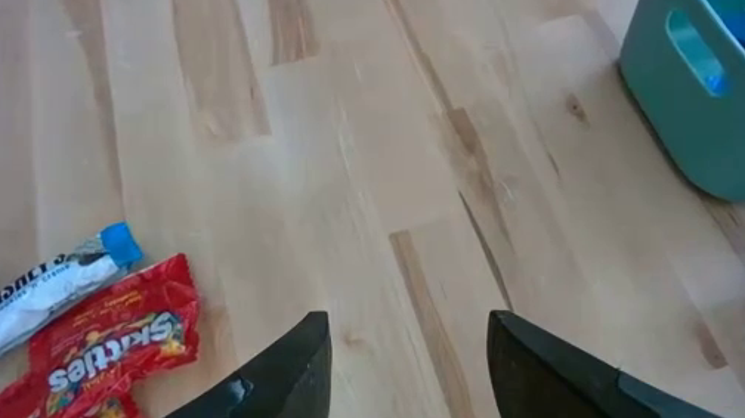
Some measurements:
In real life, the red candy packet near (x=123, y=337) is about 8 cm long.
